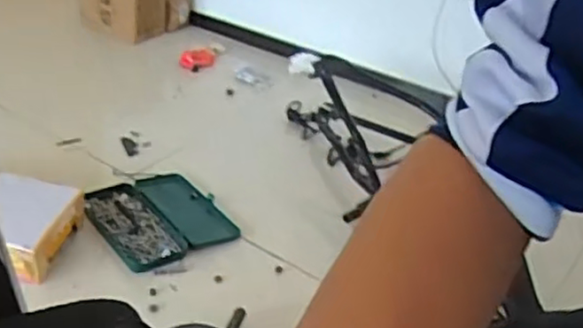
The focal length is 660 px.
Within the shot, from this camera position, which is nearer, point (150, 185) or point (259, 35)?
point (150, 185)

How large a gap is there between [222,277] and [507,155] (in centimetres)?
91.2

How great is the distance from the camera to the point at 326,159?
5.288 ft

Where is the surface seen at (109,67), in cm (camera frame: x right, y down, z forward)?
(-56.6, -30.0, 201.4)

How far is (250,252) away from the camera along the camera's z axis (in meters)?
1.235

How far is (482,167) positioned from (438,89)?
58.87 inches

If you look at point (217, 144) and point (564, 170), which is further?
point (217, 144)

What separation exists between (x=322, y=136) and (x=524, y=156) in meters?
1.334

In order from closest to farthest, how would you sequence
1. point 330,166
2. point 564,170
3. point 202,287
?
point 564,170, point 202,287, point 330,166

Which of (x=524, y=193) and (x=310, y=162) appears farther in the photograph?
(x=310, y=162)

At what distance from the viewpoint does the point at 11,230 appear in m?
1.163

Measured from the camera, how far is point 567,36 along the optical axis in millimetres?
290

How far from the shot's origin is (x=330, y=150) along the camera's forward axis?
1.571m

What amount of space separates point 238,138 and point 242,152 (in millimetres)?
58

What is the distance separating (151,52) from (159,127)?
0.599 m

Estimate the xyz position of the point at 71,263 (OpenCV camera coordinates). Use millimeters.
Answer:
(-393, 177, 1126)

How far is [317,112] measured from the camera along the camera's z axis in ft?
5.415

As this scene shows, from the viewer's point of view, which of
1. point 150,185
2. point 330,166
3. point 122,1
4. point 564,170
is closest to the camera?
point 564,170

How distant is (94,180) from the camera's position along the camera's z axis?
135.6 cm

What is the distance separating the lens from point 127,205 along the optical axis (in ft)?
4.180

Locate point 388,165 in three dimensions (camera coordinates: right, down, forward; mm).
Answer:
(204, 7, 1538)

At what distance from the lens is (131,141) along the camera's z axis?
4.930 feet

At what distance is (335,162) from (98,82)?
875mm
